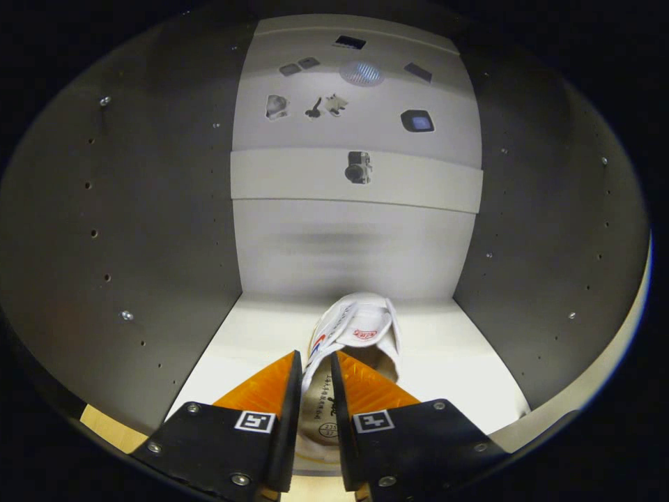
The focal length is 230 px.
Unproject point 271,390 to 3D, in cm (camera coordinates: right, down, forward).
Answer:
(-3.1, 8.0, 9.1)

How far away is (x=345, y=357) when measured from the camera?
134mm

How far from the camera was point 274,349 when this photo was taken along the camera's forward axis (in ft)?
0.70

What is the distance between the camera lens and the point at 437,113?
0.763 feet

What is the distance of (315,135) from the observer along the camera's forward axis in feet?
0.80

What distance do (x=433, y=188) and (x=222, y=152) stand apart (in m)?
0.26

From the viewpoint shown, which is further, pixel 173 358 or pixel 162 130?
pixel 173 358

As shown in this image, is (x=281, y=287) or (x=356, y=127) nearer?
(x=356, y=127)

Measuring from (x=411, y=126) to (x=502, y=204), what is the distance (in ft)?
0.52

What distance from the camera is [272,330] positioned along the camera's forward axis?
9.68 inches

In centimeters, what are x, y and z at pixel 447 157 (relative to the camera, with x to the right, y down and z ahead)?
(15.0, -14.1, 25.3)

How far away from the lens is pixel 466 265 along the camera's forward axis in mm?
302

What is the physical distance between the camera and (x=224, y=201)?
244 mm

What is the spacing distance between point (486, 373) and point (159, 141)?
0.39 meters

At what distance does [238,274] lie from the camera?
0.30 metres

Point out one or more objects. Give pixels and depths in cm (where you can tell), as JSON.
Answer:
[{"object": "white shoe", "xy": [358, 328]}, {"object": "white crossbar", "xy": [286, 173], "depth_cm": 25.7}, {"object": "white cabinet floor", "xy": [452, 362], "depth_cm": 19.8}]

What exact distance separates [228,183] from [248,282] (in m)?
0.16
